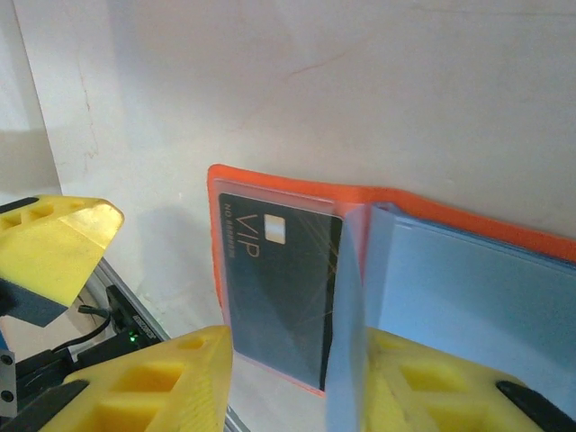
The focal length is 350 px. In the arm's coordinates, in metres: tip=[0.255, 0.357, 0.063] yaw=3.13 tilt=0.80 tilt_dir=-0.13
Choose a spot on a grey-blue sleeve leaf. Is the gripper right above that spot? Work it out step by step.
Grey-blue sleeve leaf: pixel (346, 306)
Where the gripper would land: (374, 285)
Gap right in the picture ≈ -0.007 m
Gap up in the picture ≈ -0.010 m
Picture right, in the arm's axes = (cos(yaw), sin(yaw)) = (cos(3.13), sin(3.13)) = (-1.000, 0.012)
Picture up, in the arm's axes = (-sin(yaw), cos(yaw)) = (-0.012, -1.000)
Move = gap right * picture right + gap up * picture up = -0.007 * (-1.000, 0.012) + (-0.010) * (-0.012, -1.000) = (0.007, 0.010) m
Target = tip + move = (0.255, 0.357) + (0.007, 0.010) = (0.262, 0.367) m
Length of the move = sqrt(0.007^2 + 0.010^2) = 0.012 m
Lined up (within 0.02 m)? 0.012 < 0.02, so yes
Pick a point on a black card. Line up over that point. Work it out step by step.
Black card: pixel (279, 288)
Where the gripper would land: (374, 285)
Gap right in the picture ≈ -0.033 m
Gap up in the picture ≈ -0.011 m
Picture right, in the arm's axes = (cos(yaw), sin(yaw)) = (cos(3.13), sin(3.13)) = (-1.000, 0.012)
Picture up, in the arm's axes = (-sin(yaw), cos(yaw)) = (-0.012, -1.000)
Move = gap right * picture right + gap up * picture up = -0.033 * (-1.000, 0.012) + (-0.011) * (-0.012, -1.000) = (0.033, 0.011) m
Target = tip + move = (0.255, 0.357) + (0.033, 0.011) = (0.288, 0.368) m
Length of the move = sqrt(0.033^2 + 0.011^2) = 0.035 m
Lined up already (within 0.02 m)? 0.035 >= 0.02, so no
